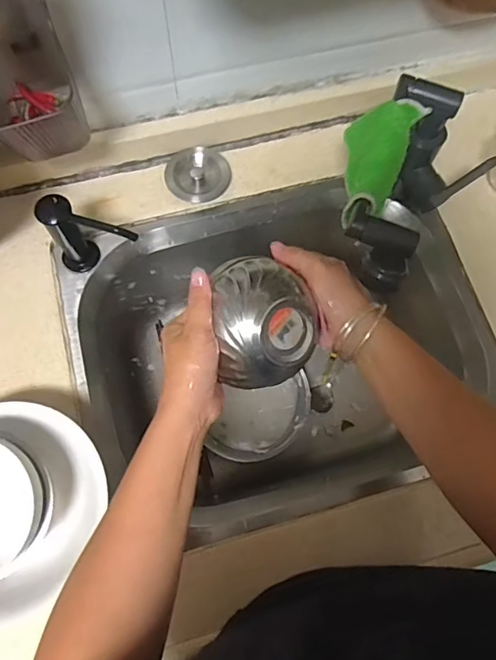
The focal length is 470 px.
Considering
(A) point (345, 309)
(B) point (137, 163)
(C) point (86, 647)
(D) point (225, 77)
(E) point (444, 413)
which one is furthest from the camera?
(B) point (137, 163)

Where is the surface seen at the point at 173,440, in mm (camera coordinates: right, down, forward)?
(-58, 86, 368)

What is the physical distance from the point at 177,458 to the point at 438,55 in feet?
2.150

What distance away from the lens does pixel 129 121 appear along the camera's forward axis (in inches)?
23.99

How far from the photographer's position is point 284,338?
39.9 cm

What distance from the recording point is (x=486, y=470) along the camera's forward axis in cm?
33.6

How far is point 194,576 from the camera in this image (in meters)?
0.454

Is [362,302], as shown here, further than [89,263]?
No

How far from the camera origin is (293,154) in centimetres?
67.1

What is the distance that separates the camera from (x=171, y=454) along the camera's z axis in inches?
14.36

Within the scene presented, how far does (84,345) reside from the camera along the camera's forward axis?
574 millimetres

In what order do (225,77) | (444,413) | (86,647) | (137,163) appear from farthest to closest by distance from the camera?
(137,163)
(225,77)
(444,413)
(86,647)

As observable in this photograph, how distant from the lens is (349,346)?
16.91 inches

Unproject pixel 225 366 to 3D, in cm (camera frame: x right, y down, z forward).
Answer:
(-1.9, 3.1, 40.6)

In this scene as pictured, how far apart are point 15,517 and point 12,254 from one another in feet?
1.053

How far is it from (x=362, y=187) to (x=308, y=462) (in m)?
0.419

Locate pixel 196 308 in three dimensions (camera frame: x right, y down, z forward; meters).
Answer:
(-0.042, -0.018, 0.389)

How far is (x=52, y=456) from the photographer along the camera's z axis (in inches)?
19.59

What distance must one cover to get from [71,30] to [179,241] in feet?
0.842

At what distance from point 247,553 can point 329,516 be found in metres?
0.095

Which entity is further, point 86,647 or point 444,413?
point 444,413

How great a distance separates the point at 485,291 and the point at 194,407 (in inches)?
16.74

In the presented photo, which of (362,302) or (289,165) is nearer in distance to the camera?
(362,302)
